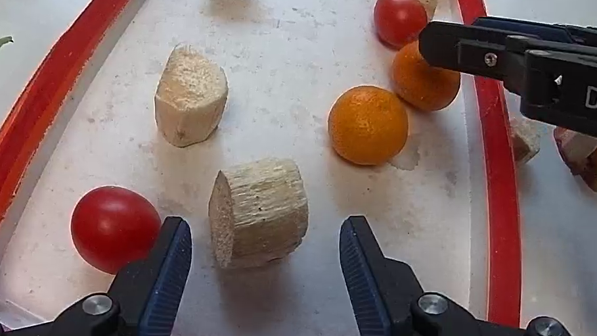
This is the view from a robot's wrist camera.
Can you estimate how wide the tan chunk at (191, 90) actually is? 27 mm
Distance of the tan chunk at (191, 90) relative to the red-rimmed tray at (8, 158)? 76 mm
